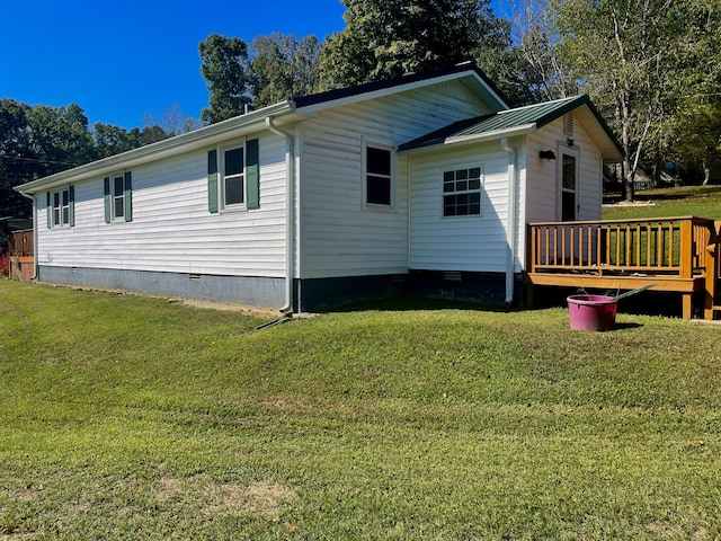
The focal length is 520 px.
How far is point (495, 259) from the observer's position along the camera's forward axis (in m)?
8.98

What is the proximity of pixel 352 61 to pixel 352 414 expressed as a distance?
20344mm

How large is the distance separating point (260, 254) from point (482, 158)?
433cm

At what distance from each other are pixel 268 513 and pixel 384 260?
7.23 metres

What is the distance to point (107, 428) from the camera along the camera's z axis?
4711mm

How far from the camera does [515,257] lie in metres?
8.71

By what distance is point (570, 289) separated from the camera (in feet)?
29.6

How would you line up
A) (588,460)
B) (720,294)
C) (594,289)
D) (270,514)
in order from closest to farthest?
1. (270,514)
2. (588,460)
3. (720,294)
4. (594,289)

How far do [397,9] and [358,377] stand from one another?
19.1 m

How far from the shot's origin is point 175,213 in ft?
38.0

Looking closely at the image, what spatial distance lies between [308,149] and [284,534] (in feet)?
22.4

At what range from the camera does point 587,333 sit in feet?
19.9

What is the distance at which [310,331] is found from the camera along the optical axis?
23.1 feet

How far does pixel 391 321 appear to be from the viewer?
7.22 m

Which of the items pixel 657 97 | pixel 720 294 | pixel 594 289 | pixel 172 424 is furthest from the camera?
pixel 657 97

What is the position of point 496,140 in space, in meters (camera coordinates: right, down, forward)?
(2.32, -2.22, 8.84)

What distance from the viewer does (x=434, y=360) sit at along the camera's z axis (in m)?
5.62

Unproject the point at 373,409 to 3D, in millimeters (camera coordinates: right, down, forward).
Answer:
(119, 1276, 4742)

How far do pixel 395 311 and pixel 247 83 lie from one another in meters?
40.6

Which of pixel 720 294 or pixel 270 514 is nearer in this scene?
pixel 270 514

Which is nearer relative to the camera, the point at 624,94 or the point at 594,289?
the point at 594,289

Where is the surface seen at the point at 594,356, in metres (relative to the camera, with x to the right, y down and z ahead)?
(2.38, 0.88, 5.26)

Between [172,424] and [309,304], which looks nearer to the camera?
[172,424]
